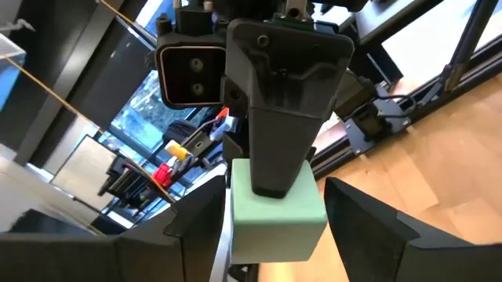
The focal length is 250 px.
How far off is the cube at (275, 211) from the fingertips in each gripper direction (inches)?
Left 0.1 inches; down 0.0 inches; back 0.6 inches.
